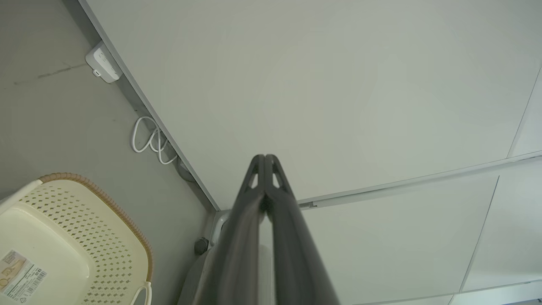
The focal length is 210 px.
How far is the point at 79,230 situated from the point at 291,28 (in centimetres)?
66.8

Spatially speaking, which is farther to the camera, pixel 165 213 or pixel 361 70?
pixel 165 213

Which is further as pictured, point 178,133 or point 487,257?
point 487,257

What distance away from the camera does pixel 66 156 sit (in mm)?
460

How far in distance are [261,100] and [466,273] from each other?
1.563 m

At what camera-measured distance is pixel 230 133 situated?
720mm

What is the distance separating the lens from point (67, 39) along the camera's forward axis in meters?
0.518

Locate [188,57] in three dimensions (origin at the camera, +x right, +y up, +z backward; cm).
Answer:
(-23.2, 25.1, -58.4)

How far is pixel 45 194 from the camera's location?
1.124 feet

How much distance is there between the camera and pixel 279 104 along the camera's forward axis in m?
0.657

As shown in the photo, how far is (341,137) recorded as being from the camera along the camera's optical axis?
0.718 meters

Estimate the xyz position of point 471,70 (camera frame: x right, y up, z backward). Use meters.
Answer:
(0.591, 0.221, -0.581)

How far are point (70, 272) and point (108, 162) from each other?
0.895 feet

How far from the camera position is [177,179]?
0.829 m

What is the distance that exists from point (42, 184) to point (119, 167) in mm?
283

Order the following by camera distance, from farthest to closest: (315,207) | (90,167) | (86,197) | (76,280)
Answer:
(315,207) > (90,167) > (76,280) > (86,197)

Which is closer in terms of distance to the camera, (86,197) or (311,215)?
(86,197)

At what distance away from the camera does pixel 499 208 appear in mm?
843

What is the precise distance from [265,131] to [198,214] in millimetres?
503

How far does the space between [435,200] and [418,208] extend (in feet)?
0.255

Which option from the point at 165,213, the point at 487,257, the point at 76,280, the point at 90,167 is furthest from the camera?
the point at 487,257

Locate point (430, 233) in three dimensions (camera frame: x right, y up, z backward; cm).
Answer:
(78.6, -43.0, -98.6)

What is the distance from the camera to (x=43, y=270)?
0.356 m
